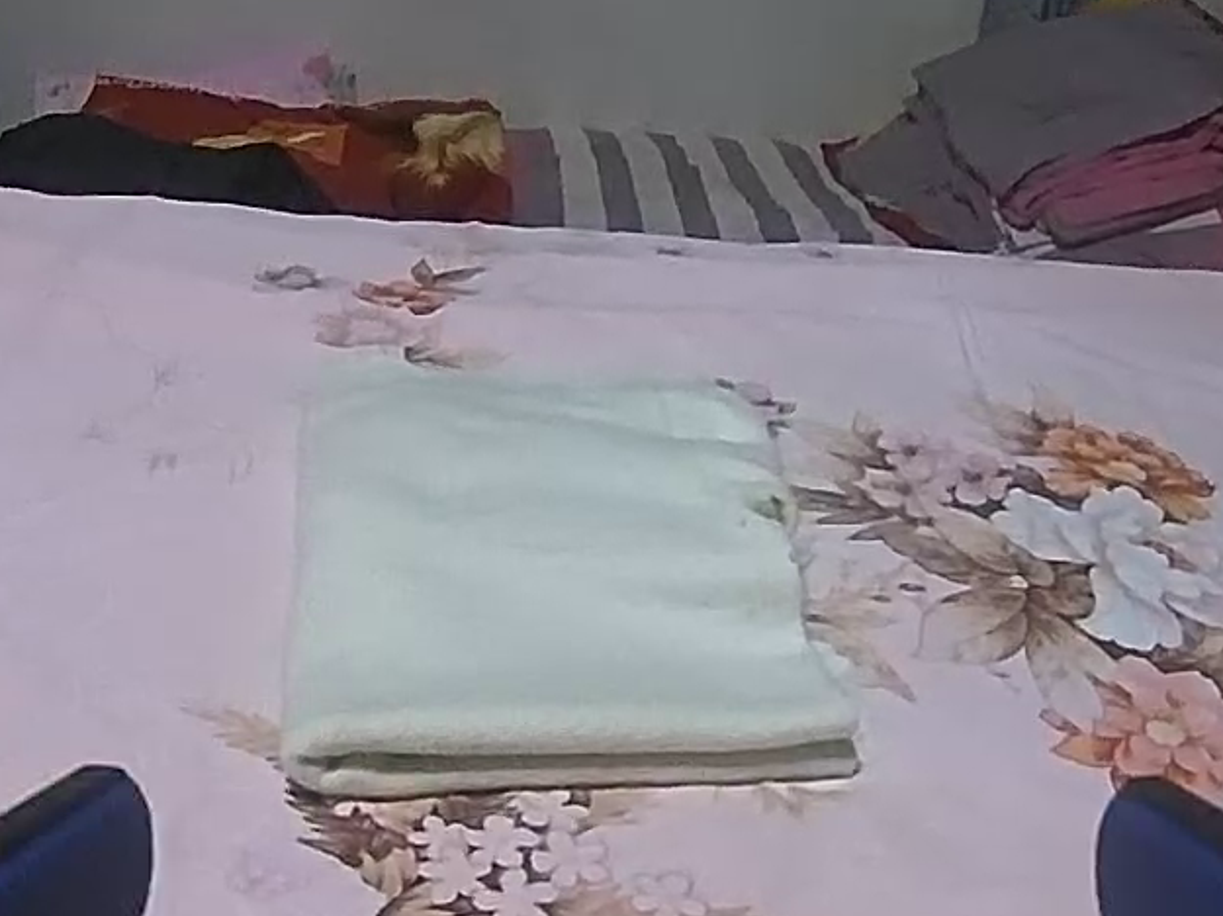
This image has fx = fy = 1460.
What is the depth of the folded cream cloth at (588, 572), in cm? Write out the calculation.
Real span ≈ 17.8 cm
Edges: (292, 584), (799, 565)
Apparent span = sqrt((799 - 292)^2 + (584 - 565)^2) = 507 px
Depth = focal length * real span / apparent span = 1460 * 17.8 / 507 = 51.3 cm
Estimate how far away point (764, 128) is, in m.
2.371
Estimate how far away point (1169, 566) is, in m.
0.613
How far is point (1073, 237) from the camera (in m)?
1.765
